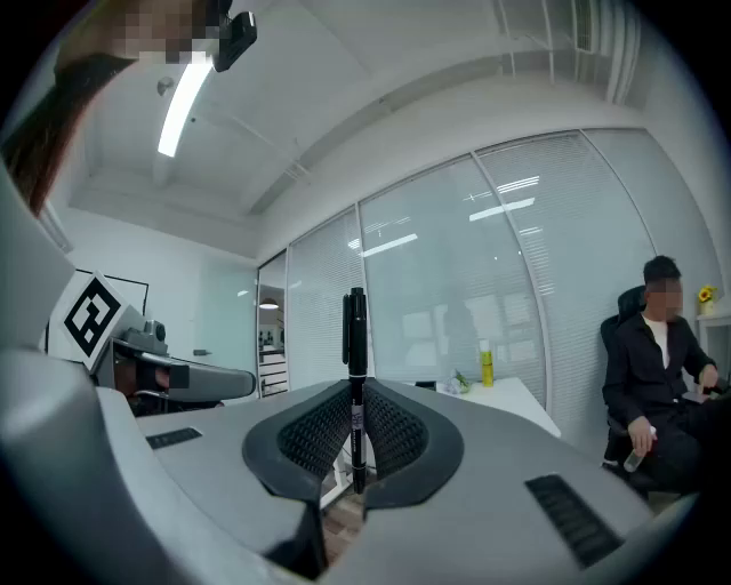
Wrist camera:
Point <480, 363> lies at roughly 0.85 m from the camera.
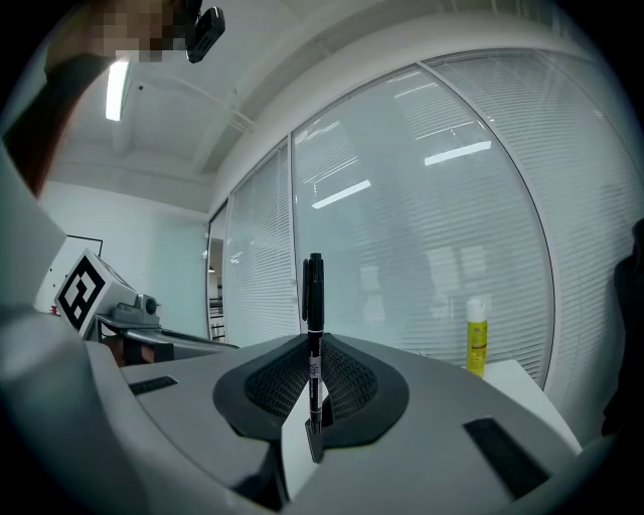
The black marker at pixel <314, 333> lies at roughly 0.10 m from the camera.
